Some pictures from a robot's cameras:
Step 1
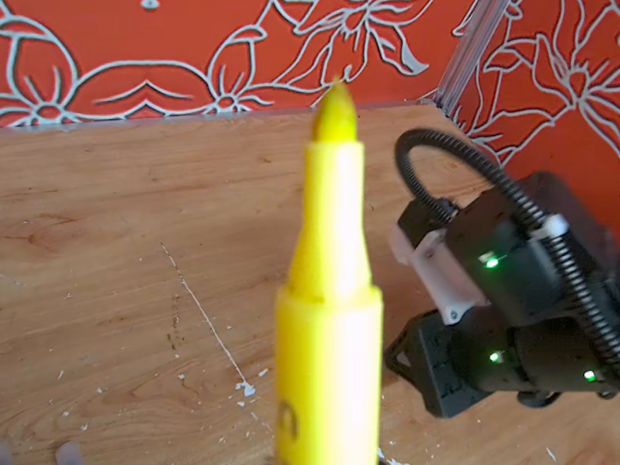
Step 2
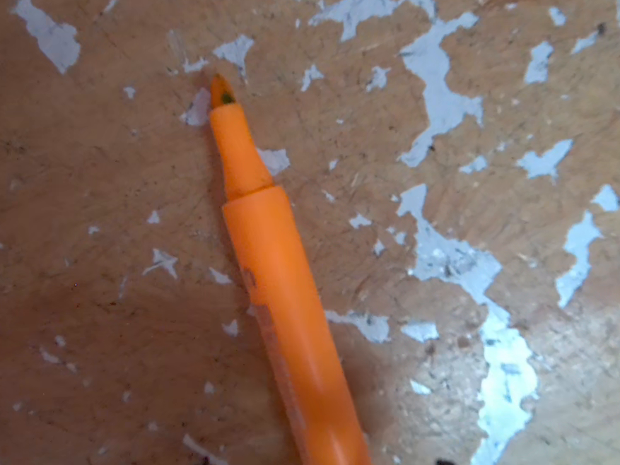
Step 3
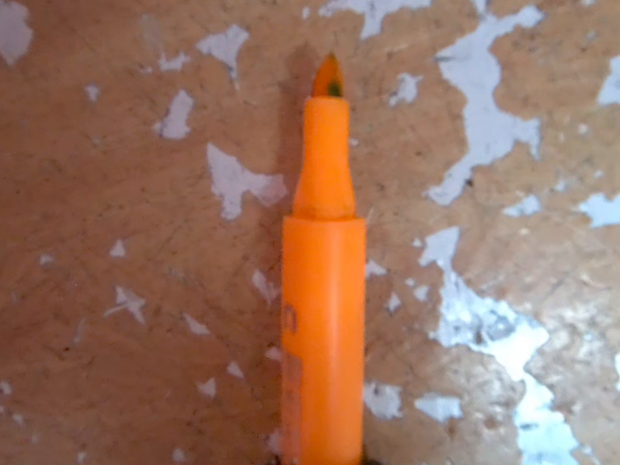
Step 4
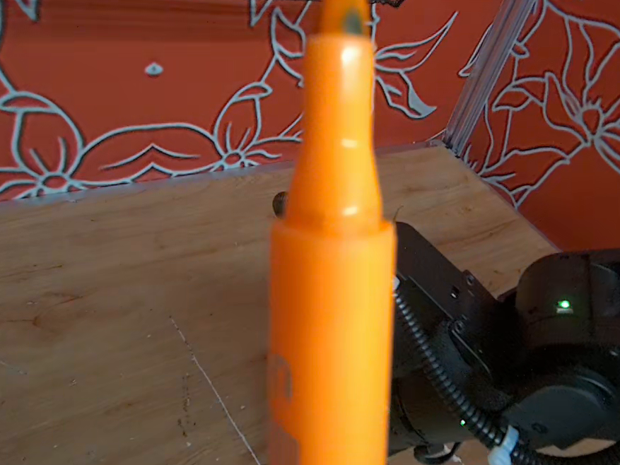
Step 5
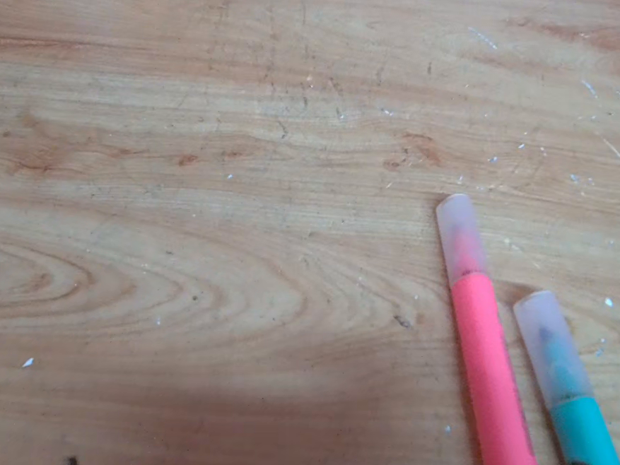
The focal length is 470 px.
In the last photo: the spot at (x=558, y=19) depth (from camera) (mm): 293
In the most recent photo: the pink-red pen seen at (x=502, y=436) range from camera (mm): 148
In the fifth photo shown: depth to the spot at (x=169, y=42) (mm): 278
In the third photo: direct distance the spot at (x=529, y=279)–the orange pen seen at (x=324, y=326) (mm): 44
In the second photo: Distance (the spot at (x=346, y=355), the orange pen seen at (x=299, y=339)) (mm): 19
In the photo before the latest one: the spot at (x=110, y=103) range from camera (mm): 551
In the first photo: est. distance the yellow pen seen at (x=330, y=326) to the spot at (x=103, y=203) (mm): 505
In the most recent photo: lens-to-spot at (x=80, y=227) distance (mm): 205
